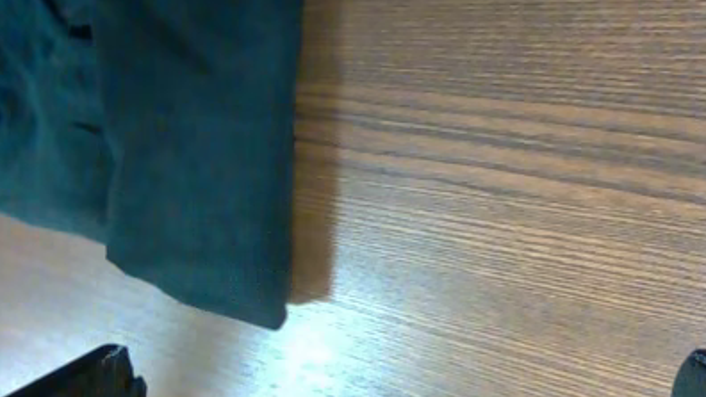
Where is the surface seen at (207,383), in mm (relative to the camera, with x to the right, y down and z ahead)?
(-86, 110, 361)

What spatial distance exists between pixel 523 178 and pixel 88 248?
0.314 metres

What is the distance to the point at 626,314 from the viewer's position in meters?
0.203

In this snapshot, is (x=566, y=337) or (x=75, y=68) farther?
(x=75, y=68)

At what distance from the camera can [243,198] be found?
0.278 m

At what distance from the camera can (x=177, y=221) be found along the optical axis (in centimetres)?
30.2

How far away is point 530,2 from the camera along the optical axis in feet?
0.651

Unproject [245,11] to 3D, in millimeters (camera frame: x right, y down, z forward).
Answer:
(-49, -85, 264)

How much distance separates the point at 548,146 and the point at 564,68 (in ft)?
0.095

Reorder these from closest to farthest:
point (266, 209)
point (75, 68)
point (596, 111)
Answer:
point (596, 111)
point (266, 209)
point (75, 68)

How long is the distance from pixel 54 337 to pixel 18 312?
5.3 cm

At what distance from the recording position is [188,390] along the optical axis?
1.234ft

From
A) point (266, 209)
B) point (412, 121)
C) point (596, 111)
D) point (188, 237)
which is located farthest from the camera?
point (188, 237)

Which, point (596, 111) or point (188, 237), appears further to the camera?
point (188, 237)

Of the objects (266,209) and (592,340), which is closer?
(592,340)

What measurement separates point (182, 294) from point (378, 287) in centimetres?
11.0

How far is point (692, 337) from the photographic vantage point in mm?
192

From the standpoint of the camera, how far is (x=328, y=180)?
0.272 m

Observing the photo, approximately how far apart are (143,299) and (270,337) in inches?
4.30

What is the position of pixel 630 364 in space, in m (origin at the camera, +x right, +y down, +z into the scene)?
(0.102, 0.061, 0.207)

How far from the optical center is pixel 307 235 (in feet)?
0.944

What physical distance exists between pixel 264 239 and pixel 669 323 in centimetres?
17.2

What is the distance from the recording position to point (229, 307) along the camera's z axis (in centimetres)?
29.4
